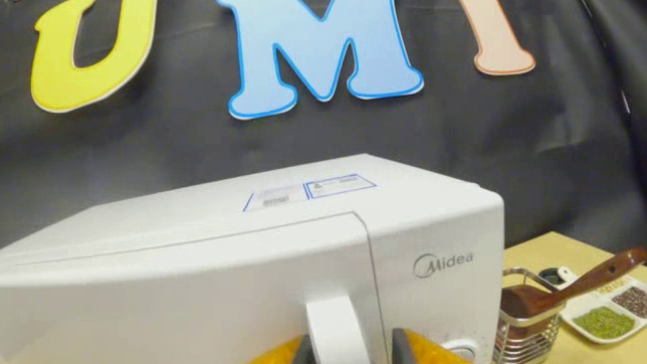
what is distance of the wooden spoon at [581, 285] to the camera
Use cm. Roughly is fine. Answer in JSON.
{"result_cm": 20}
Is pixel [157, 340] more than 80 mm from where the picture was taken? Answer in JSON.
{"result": true}
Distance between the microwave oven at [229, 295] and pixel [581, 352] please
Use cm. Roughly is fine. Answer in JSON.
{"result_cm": 40}
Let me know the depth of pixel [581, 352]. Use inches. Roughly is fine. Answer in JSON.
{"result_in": 9}
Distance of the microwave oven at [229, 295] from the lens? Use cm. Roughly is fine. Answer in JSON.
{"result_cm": 13}
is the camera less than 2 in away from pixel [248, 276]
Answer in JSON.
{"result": false}
